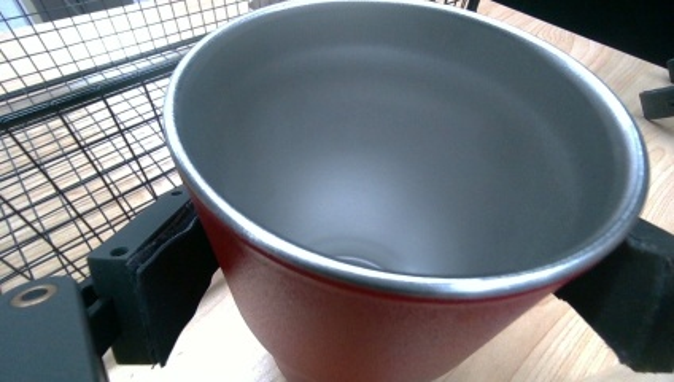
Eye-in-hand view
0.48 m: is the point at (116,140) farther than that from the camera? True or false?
false

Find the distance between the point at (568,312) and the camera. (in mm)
Maybe 183 mm.

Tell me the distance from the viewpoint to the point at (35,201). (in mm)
About 200 mm.

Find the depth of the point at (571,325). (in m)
Maybe 0.178 m.

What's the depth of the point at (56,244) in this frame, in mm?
Somewhere near 187 mm.

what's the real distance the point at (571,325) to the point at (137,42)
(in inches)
Roughly 16.3 in.

